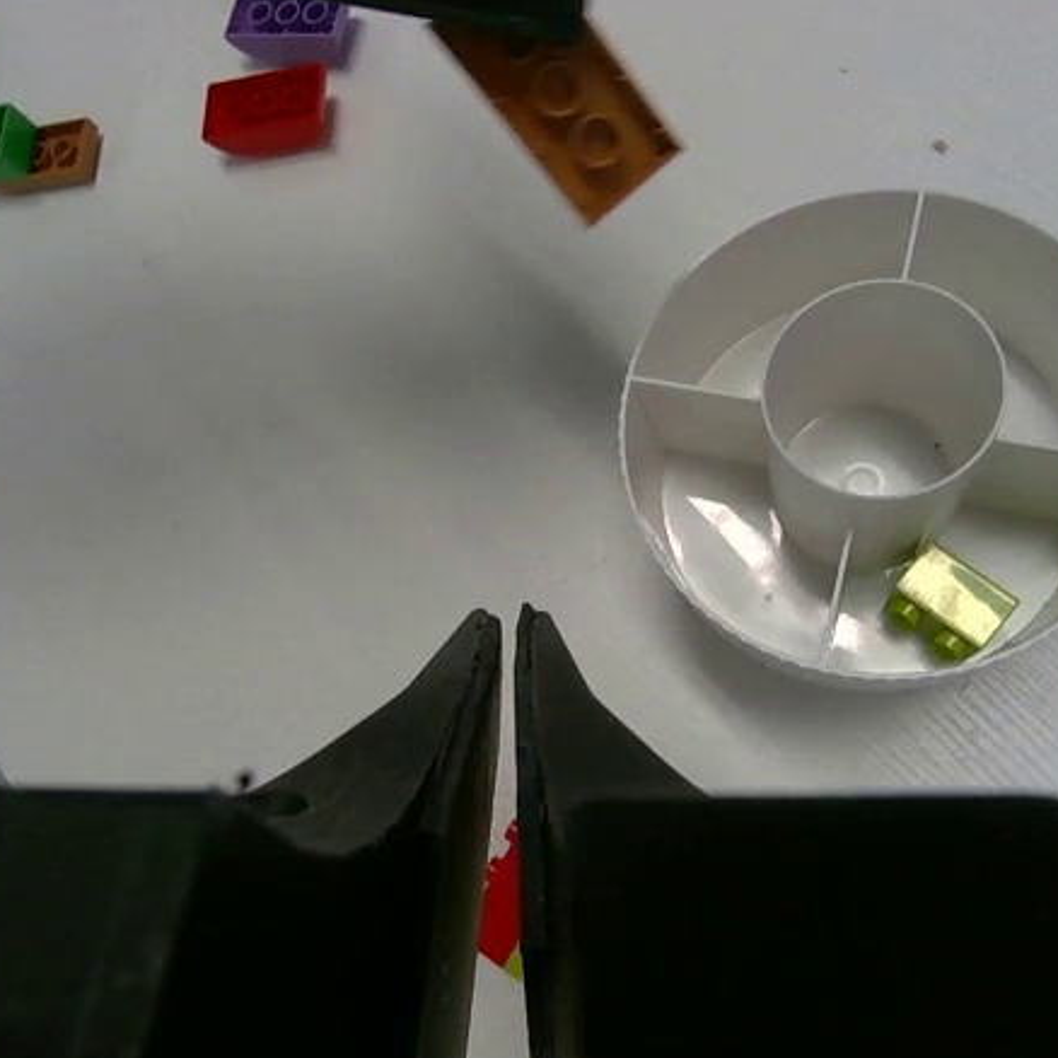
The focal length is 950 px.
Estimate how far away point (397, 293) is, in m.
0.43
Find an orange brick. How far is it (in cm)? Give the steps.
Location: (573, 102)
Edges: (510, 127), (608, 48)
Span in pixels = sqrt((608 - 510)**2 + (127 - 48)**2) = 126 px
Actual span ~ 3.1 cm
Depth = focal length * actual span / span in pixels = 950 * 3.1 / 126 = 23.4 cm
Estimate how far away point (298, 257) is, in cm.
45.4
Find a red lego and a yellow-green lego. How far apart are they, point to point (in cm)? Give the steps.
Red lego: pixel (266, 114), depth ~ 45.3 cm
Yellow-green lego: pixel (943, 600), depth ~ 28.6 cm
Difference across the image ~ 33.8 cm
Depth difference = 45.3 - 28.6 = 16.7 cm
Distance = sqrt(difference across the image**2 + depth difference**2) = sqrt(33.8**2 + 16.7**2) = 37.7 cm
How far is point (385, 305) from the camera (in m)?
0.43
